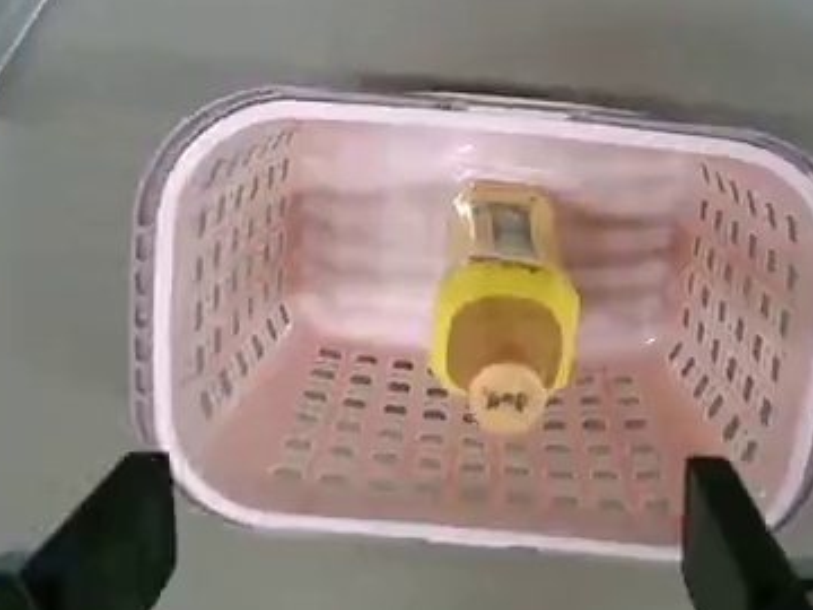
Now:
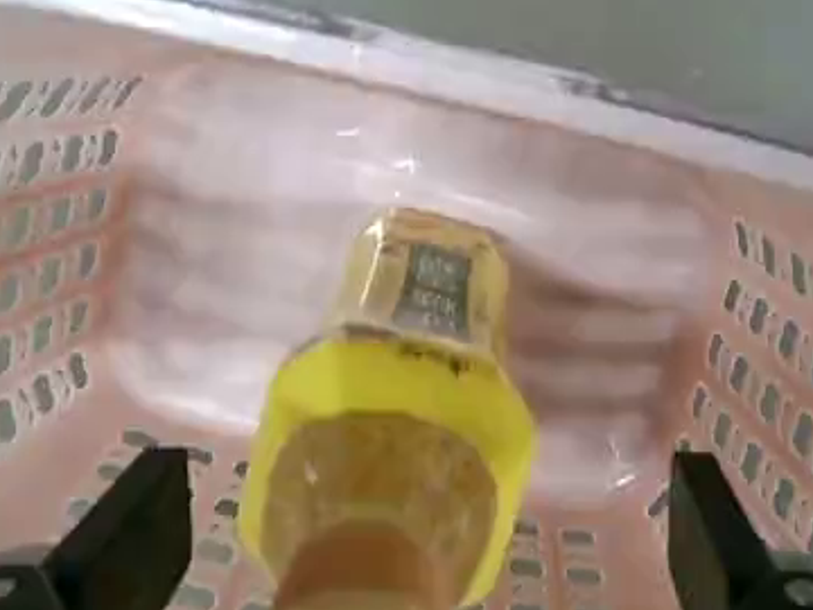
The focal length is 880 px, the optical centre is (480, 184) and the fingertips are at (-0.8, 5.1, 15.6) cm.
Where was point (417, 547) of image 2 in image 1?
[526, 350]
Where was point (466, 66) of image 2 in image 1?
[514, 118]
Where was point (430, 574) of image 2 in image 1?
[535, 360]
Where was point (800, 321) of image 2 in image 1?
[739, 220]
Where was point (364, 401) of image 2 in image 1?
[488, 291]
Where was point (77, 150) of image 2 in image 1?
[273, 174]
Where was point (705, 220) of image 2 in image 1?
[680, 164]
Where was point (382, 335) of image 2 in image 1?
[491, 259]
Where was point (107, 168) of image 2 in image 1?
[286, 181]
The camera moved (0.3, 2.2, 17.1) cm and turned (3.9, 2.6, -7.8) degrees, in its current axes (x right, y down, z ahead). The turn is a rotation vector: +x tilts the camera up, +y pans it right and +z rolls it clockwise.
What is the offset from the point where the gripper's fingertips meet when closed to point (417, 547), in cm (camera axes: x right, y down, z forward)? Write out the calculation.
Match in image 1: (526, 350)
Lens distortion: small
With the camera's turn undone = (526, 350) rotated by (-3.9, -2.6, 7.8) degrees = (459, 415)
Parallax in y = 415 − 547 = -132 px
Pixels from centre = 415 − 184 = 231 px
Depth = (focal length × move down − pixels from centre × move ahead) ÷ parallax = (880 × 2.2 − 231 × 17.1) ÷ (-132) = (1936 − 3950.1) ÷ (-132) = -2014.1 ÷ (-132) = 15.3 cm
Right of the camera = (x − centre x) × depth ÷ focal length = (417 − 480) × 15.3 ÷ 880 = -1.1 cm
Down from the camera = (y − centre y) × depth ÷ focal length = (547 − 184) × 15.3 ÷ 880 = 6.3 cm
From the fingertips = (right, down, depth) − fingertips = (-1.1, 6.3, 15.3) − (-0.8, 5.1, 15.6) = (-0.3, 1.2, -0.3) cm
Would the fingertips close on that exact spot? maybe
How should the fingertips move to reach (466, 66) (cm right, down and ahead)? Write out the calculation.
Match in image 1: (514, 118)
Lens distortion: small
With the camera's turn undone = (514, 118) rotated by (-3.9, -2.6, 7.8) degrees = (479, 180)
Parallax in y = 180 − 66 = 114 px
Pixels from centre = 180 − 184 = -4 px
Depth = (focal length × move down − pixels from centre × move ahead) ÷ parallax = (880 × 2.2 − (-4) × 17.1) ÷ 114 = (1936 − (-68.4)) ÷ 114 = 2004.4 ÷ 114 = 17.6 cm
Right of the camera = (x − centre x) × depth ÷ focal length = (466 − 480) × 17.6 ÷ 880 = -0.3 cm
Down from the camera = (y − centre y) × depth ÷ focal length = (66 − 184) × 17.6 ÷ 880 = -2.4 cm
From the fingertips = (right, down, depth) − fingertips = (-0.3, -2.4, 17.6) − (-0.8, 5.1, 15.6) = (0.5, -7.5, 2.0) cm
Would the fingertips close on that exact spot? no
